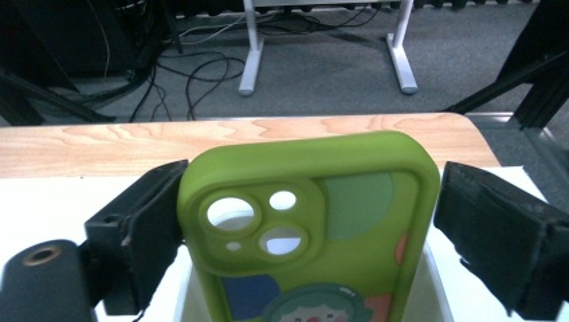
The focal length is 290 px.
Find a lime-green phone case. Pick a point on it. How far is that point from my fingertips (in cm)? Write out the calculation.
Where the fingertips would meet: at (307, 177), depth ≈ 11.2 cm
Lime-green phone case: at (305, 211), depth ≈ 7.9 cm
Forward = object depth - fingertip depth = 7.9 - 11.2 = -3.3 cm
Right of the fingertips ≈ -0.3 cm
Down from the fingertips ≈ 0.7 cm
Distance = √(forward² + right² + down²) = √((-3.3)² + (-0.3)² + 0.7²) = 3.4 cm
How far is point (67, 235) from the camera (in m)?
0.237
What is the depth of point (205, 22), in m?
1.895
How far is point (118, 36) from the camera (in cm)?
128.8
